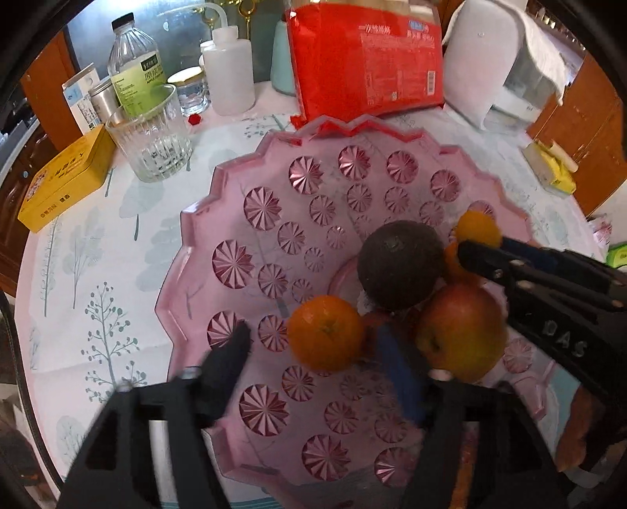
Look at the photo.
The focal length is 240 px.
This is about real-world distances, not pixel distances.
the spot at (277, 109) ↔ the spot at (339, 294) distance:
10.5 inches.
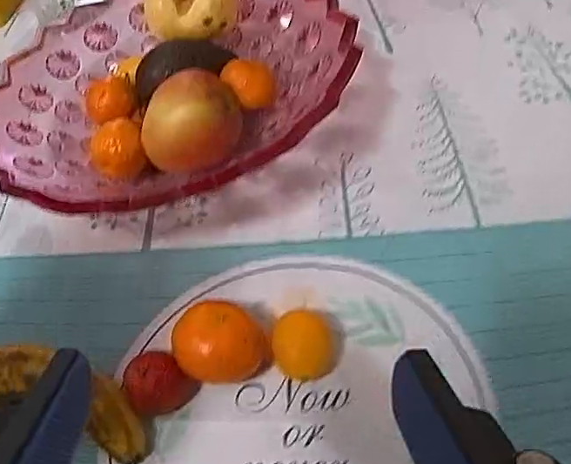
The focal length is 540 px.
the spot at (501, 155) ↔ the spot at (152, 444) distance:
11.3 inches.
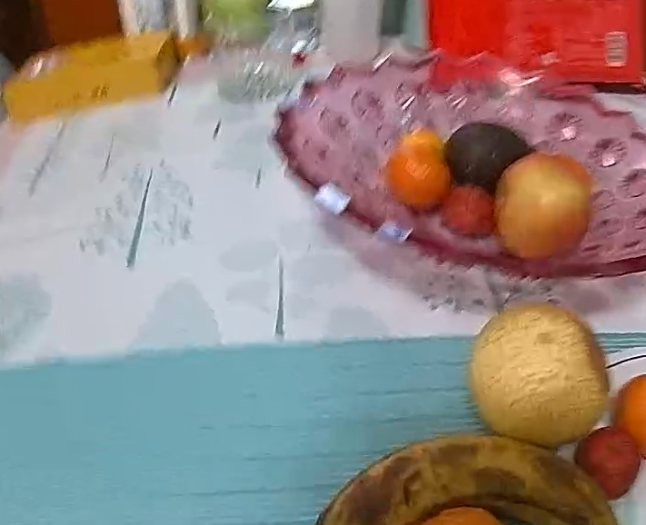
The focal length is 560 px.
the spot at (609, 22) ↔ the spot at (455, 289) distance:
16.9 inches.
